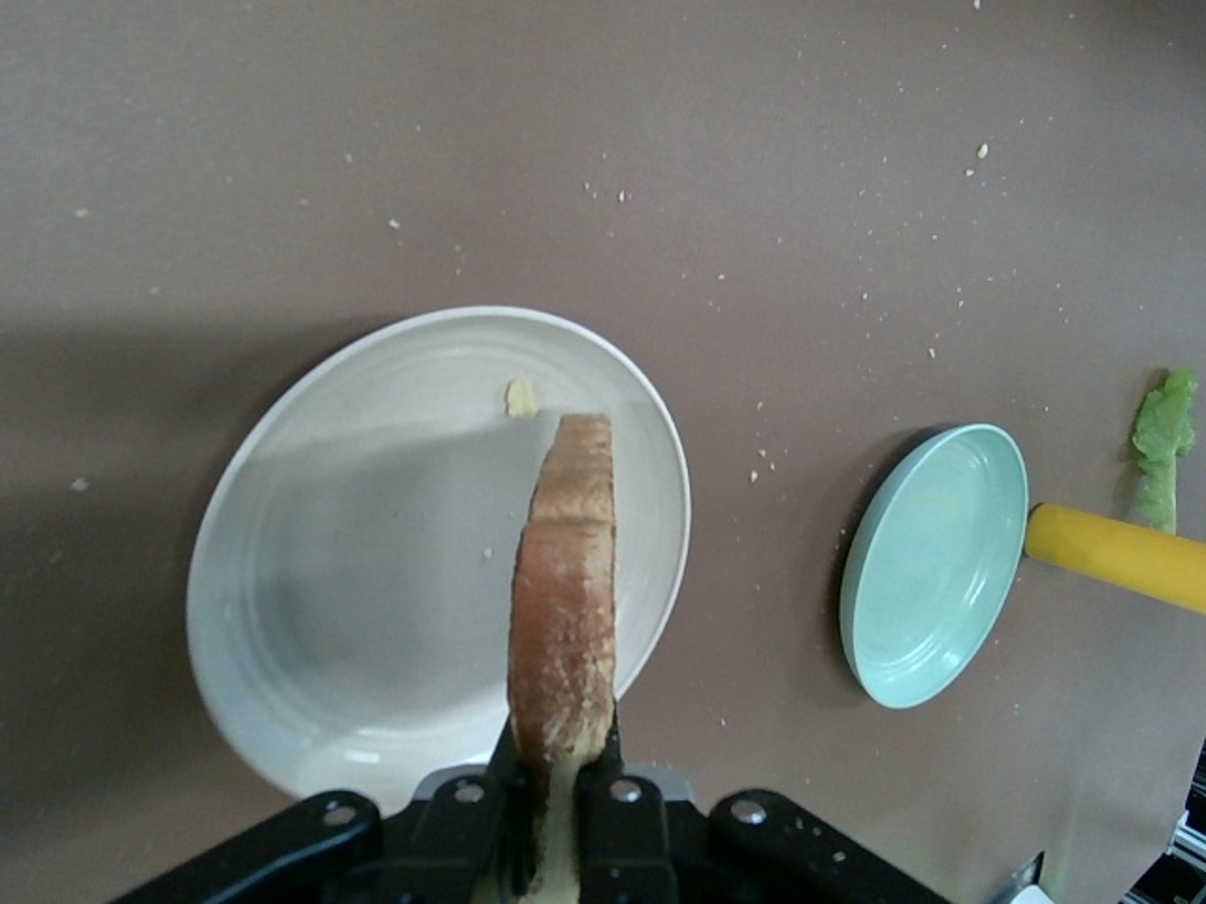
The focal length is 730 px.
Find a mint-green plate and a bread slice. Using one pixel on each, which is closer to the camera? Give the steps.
Mint-green plate: pixel (935, 550), depth ≈ 50.2 cm
Bread slice: pixel (562, 592), depth ≈ 12.2 cm
Depths: 12.2 < 50.2
Answer: bread slice
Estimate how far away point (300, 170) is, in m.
0.232
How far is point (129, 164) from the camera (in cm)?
20.6
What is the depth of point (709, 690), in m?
0.409
